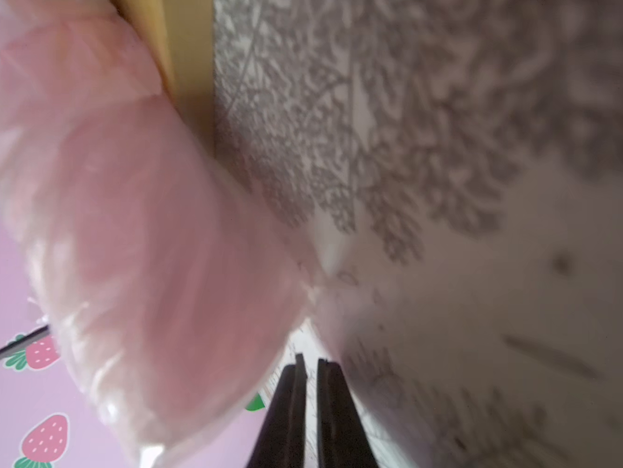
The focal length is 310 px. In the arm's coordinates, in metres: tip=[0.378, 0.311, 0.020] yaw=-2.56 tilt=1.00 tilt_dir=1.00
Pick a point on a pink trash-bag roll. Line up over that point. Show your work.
Pink trash-bag roll: pixel (54, 61)
Spot straight below the gripper: (336, 362)
Gap right in the picture ≈ -0.071 m
Gap up in the picture ≈ 0.072 m
Picture right, in the arm's axes = (cos(yaw), sin(yaw)) = (cos(-2.56), sin(-2.56)) = (-0.836, -0.549)
Picture up, in the arm's axes = (-sin(yaw), cos(yaw)) = (0.549, -0.836)
Move = gap right · picture right + gap up · picture up = -0.071 · (-0.836, -0.549) + 0.072 · (0.549, -0.836) = (0.099, -0.021) m
Target = tip + move = (0.378, 0.311) + (0.099, -0.021) = (0.477, 0.290) m
Length of the move = √(0.099² + (-0.021)²) = 0.101 m
Already lined up (within 0.02 m)? 0.101 ≥ 0.02, so no
